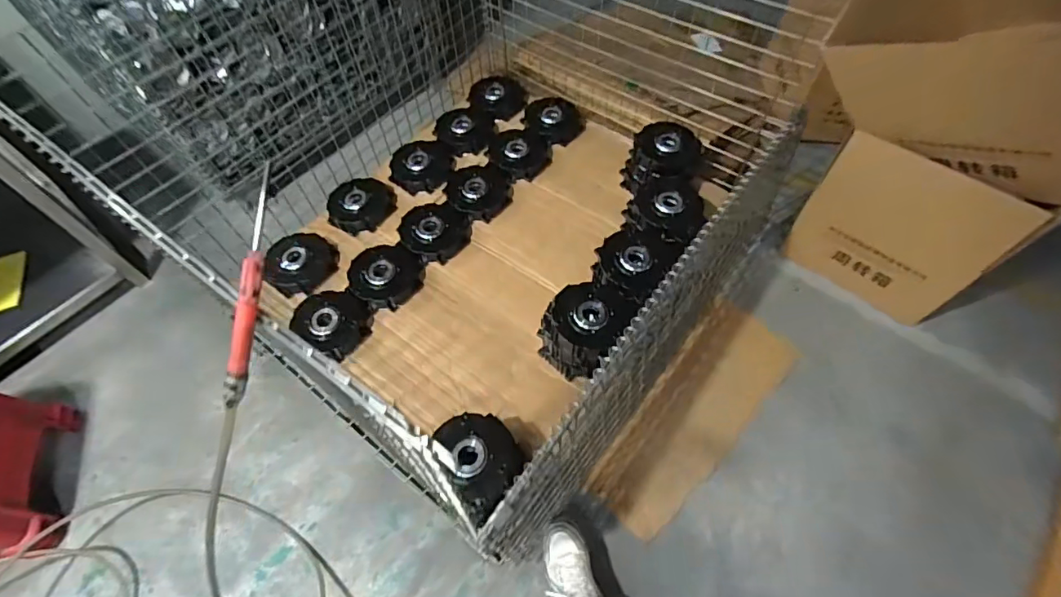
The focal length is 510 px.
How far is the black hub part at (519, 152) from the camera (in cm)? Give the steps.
Edges: (487, 154), (551, 154)
True size ~ 19.4 cm
Apparent size = 551 - 487 = 64 px
Distance from the camera = focal length * true size / apparent size = 510 * 19.4 / 64 = 154.6 cm
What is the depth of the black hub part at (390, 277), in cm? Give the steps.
Edges: (347, 276), (424, 276)
True size ~ 20.2 cm
Apparent size = 424 - 347 = 77 px
Distance from the camera = focal length * true size / apparent size = 510 * 20.2 / 77 = 133.8 cm
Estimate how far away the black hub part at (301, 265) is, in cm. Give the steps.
Edges: (264, 264), (338, 264)
True size ~ 19.7 cm
Apparent size = 338 - 264 = 74 px
Distance from the camera = focal length * true size / apparent size = 510 * 19.7 / 74 = 135.8 cm
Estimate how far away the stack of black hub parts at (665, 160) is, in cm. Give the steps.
Edges: (626, 159), (702, 159)
True size ~ 21.3 cm
Apparent size = 702 - 626 = 76 px
Distance from the camera = focal length * true size / apparent size = 510 * 21.3 / 76 = 142.9 cm
